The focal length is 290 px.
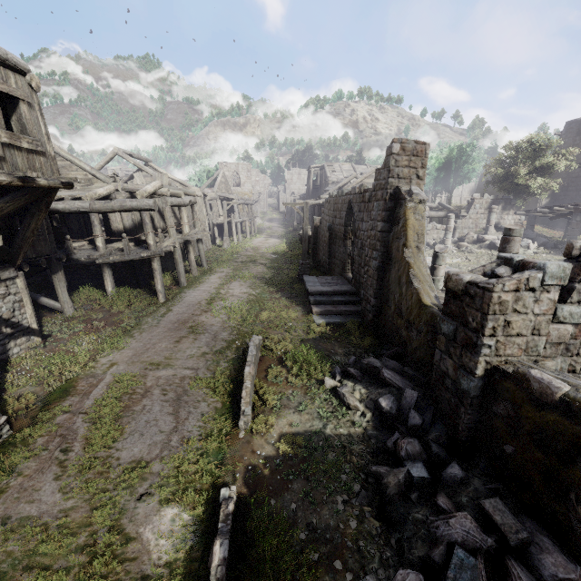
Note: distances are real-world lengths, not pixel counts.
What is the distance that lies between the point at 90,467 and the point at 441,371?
784 cm

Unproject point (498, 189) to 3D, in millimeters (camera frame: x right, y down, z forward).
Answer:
(20742, -10077, 28922)

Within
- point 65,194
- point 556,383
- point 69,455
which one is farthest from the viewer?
point 65,194

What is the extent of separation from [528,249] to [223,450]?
2401 centimetres

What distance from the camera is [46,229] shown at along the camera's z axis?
37.7ft

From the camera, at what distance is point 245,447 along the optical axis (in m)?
6.62

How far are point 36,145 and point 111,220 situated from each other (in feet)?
26.0

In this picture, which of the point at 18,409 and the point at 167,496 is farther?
the point at 18,409

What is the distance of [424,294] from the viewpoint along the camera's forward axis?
8430 millimetres

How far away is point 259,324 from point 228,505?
763cm

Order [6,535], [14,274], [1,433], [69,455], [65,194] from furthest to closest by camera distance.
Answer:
[65,194], [14,274], [1,433], [69,455], [6,535]

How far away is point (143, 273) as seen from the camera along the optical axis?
53.9 ft

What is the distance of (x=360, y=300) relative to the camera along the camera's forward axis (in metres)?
13.6

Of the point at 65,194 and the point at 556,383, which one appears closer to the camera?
the point at 556,383

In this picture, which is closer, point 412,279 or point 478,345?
point 478,345

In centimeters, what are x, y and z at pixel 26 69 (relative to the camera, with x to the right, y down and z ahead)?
(-721, -604, 794)

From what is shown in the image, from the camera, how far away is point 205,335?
10.9m

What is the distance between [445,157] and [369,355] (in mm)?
35632

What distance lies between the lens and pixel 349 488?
5.75 metres

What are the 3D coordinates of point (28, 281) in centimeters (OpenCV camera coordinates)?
(-1464, -48, 1623)

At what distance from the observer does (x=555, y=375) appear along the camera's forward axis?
4.81 m

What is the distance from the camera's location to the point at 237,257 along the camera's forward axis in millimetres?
24656

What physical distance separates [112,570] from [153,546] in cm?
58
